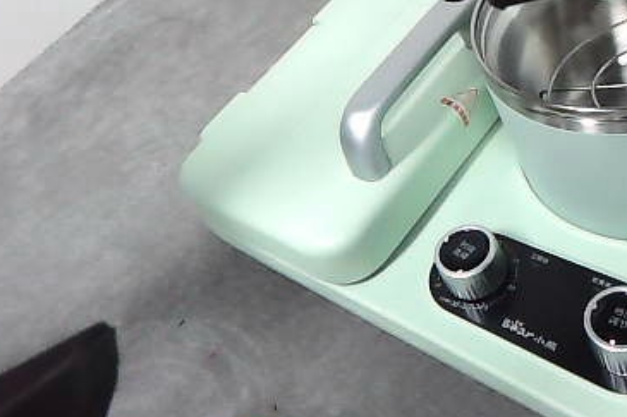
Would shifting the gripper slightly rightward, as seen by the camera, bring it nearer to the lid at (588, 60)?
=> yes
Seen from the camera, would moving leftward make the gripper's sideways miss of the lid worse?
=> yes
